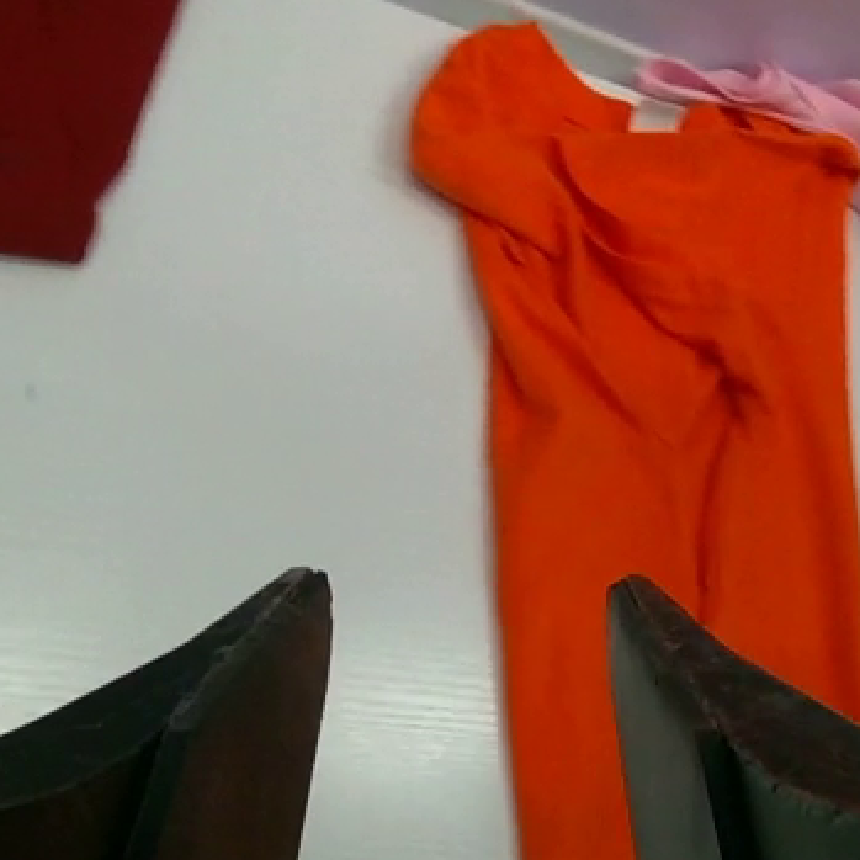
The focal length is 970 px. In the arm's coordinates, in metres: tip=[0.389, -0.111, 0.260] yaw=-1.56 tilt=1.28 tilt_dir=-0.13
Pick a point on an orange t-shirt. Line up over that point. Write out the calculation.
Orange t-shirt: at (659, 269)
Spot straight below the gripper: (203, 738)
Offset right in the picture ≈ 0.198 m
Offset up in the picture ≈ 0.238 m
Picture right, in the arm's axes = (cos(yaw), sin(yaw)) = (cos(-1.56), sin(-1.56)) = (0.011, -1.000)
Picture up, in the arm's axes = (-sin(yaw), cos(yaw)) = (1.000, 0.011)
Move = offset right * picture right + offset up * picture up = 0.198 * (0.011, -1.000) + 0.238 * (1.000, 0.011) = (0.240, -0.195) m
New position = tip + move = (0.389, -0.111) + (0.240, -0.195) = (0.629, -0.306) m
Distance to move = sqrt(0.240^2 + (-0.195)^2) = 0.309 m
Lined up already (within 0.02 m)? 0.309 >= 0.02, so no
